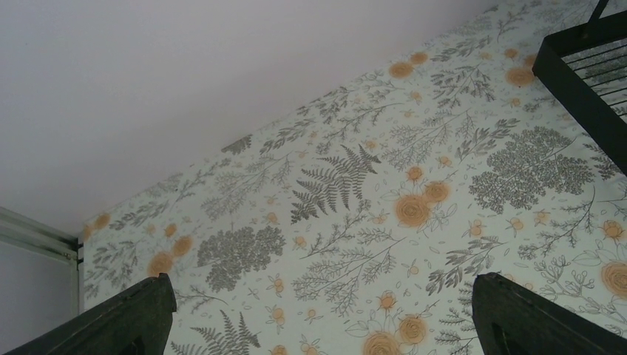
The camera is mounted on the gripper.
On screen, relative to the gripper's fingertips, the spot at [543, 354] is lower.
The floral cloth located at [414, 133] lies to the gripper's right.
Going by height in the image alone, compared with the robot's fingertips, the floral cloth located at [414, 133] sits higher.
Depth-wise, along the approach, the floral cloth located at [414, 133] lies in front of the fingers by 15.3 in.
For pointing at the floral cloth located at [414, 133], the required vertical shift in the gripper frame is down.
